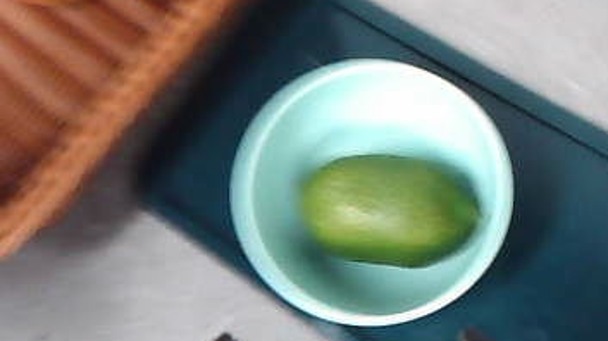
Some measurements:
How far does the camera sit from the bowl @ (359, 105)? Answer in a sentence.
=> From the viewpoint of this photo, the bowl @ (359, 105) is 371 mm away.
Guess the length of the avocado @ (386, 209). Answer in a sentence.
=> The span of the avocado @ (386, 209) along its longest direction is 80 mm.
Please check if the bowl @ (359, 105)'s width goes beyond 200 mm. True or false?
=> False.
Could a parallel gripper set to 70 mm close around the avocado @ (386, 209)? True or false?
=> True.
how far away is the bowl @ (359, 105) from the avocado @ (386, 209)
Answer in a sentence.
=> distance from the avocado @ (386, 209) to the bowl @ (359, 105) is roughly 58 mm
